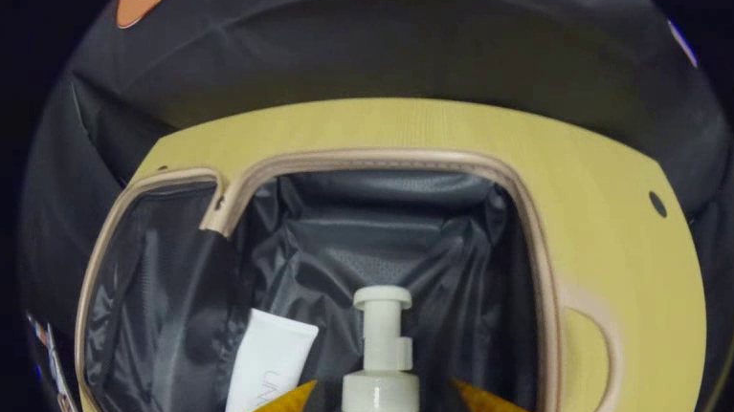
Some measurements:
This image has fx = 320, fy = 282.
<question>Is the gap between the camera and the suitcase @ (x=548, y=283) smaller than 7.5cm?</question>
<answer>no</answer>
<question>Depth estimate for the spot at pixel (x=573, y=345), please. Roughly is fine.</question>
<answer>19cm</answer>
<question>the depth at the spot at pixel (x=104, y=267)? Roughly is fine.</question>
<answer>24cm</answer>
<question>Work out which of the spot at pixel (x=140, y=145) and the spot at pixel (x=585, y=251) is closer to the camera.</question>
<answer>the spot at pixel (x=585, y=251)</answer>
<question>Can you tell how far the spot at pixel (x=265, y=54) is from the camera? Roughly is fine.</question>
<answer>40cm</answer>
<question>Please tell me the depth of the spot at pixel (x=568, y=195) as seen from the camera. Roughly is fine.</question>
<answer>29cm</answer>
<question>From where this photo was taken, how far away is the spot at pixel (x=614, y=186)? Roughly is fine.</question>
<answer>30cm</answer>
